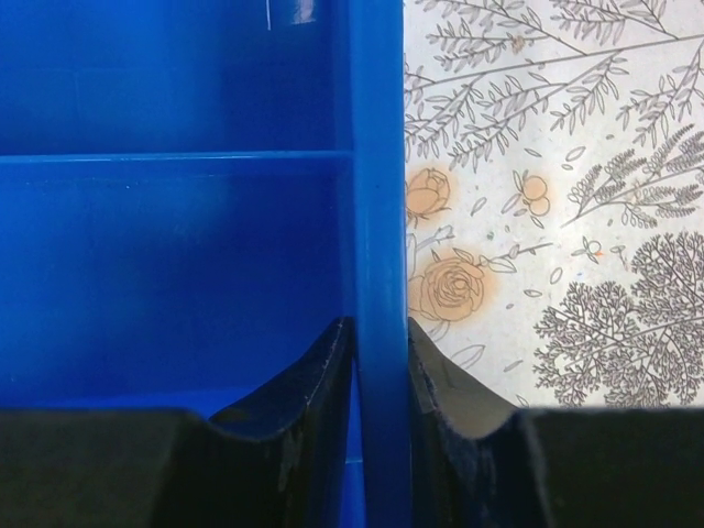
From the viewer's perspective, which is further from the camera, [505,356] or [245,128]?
[505,356]

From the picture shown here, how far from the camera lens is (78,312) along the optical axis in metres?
0.18

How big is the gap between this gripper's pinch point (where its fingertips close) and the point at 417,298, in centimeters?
4.6

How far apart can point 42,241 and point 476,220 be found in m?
0.16

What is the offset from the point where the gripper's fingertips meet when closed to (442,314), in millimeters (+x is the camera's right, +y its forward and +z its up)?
(30, 43, 0)

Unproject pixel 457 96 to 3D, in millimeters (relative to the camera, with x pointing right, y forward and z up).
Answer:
(40, 181, 64)

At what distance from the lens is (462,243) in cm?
18.8

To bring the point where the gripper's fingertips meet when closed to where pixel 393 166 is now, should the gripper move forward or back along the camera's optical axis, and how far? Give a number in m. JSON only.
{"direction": "back", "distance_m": 0.043}

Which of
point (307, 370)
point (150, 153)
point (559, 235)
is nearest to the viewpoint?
point (307, 370)

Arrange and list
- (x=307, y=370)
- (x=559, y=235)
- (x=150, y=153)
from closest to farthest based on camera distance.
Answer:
(x=307, y=370), (x=150, y=153), (x=559, y=235)

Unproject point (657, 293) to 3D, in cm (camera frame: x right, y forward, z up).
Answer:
(13.2, 19.8, -1.3)

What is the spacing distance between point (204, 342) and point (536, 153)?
0.15 m

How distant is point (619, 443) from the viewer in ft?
0.10

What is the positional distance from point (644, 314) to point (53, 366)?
0.780 feet

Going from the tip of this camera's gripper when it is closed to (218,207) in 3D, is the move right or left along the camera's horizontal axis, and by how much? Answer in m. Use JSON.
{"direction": "left", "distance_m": 0.055}

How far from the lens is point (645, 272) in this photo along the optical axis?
0.643 feet

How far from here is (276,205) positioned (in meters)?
0.18

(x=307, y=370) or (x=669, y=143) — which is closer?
(x=307, y=370)

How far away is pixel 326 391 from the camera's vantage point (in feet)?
0.29

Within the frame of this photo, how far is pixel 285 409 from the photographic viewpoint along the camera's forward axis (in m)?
0.08

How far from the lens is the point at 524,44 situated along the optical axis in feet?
0.59

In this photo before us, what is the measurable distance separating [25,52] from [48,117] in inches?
0.86

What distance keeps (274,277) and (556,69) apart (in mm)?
136

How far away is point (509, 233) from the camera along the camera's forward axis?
0.19 meters

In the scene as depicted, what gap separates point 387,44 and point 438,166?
3.36 inches

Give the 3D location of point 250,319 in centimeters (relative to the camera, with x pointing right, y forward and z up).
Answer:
(-3.8, 18.2, -2.1)
